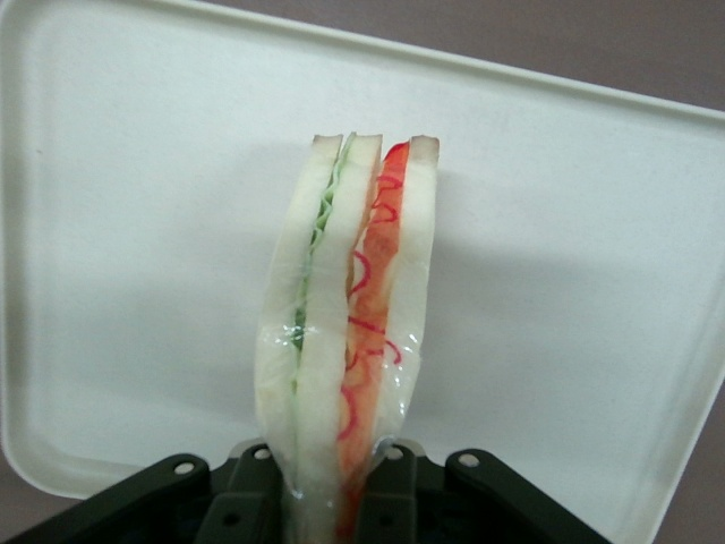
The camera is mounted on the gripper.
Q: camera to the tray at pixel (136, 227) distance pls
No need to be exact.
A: ~223 mm
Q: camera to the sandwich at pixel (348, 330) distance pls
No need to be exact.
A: ~126 mm
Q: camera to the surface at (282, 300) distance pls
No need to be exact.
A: ~130 mm
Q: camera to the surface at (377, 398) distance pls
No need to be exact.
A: ~120 mm
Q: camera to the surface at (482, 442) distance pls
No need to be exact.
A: ~254 mm
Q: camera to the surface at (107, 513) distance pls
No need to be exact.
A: ~93 mm
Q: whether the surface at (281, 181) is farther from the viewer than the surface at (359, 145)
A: yes
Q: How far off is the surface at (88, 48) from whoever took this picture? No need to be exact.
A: ~201 mm
